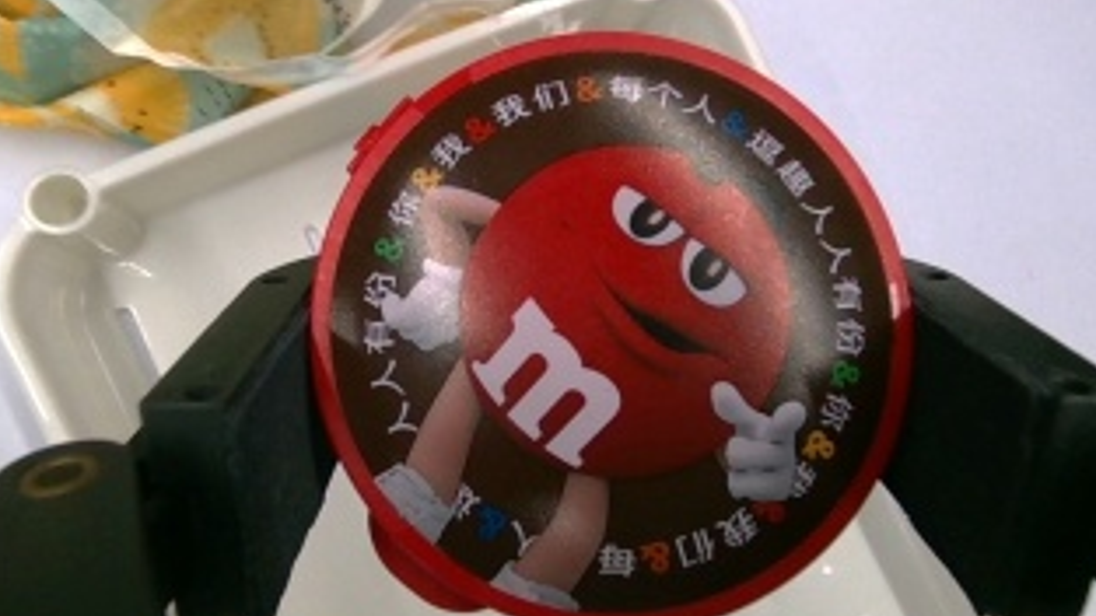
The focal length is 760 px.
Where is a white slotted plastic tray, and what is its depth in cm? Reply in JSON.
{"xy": [138, 243], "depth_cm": 21.2}
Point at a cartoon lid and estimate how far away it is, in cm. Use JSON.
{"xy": [614, 302], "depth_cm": 8.1}
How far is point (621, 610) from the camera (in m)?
0.079
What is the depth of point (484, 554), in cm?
8.0
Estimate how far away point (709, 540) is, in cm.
8.0
